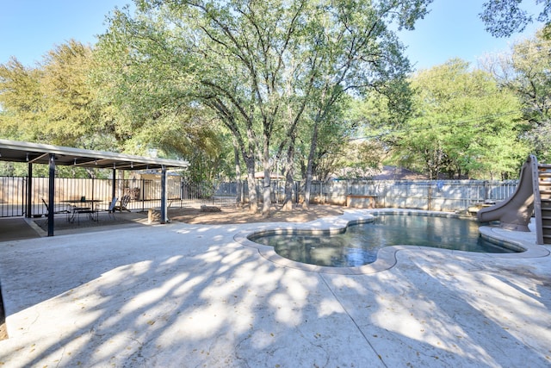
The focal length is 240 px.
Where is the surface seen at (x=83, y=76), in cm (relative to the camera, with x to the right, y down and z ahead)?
(-1056, -593, 1334)

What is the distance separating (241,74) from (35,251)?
8621 mm

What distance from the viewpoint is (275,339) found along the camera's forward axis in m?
2.19

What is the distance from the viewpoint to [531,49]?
15648 mm

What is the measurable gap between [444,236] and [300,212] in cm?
597

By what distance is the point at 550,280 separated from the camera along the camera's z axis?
373cm

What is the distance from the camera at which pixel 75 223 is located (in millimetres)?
8172

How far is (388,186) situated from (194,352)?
51.9ft

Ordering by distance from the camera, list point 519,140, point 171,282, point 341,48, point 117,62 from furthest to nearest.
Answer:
point 519,140, point 341,48, point 117,62, point 171,282

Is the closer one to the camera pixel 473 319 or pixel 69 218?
pixel 473 319

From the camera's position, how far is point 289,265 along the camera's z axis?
4301mm

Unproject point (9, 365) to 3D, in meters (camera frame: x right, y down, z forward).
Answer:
(-2.00, 1.37, 1.82)

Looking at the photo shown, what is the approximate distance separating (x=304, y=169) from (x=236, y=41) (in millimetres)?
13088

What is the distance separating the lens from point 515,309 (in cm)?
279

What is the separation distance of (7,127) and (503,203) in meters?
25.0

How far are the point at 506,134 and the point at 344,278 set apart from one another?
57.8 feet

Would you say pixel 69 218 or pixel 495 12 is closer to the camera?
pixel 495 12

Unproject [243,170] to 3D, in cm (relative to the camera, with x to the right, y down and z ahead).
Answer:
(-395, -169, 2961)

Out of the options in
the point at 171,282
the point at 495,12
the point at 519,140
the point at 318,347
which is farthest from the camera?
the point at 519,140

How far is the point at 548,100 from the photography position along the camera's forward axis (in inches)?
594

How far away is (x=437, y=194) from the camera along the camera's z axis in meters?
14.2

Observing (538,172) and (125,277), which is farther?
(538,172)

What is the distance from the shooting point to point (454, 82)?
1717 cm
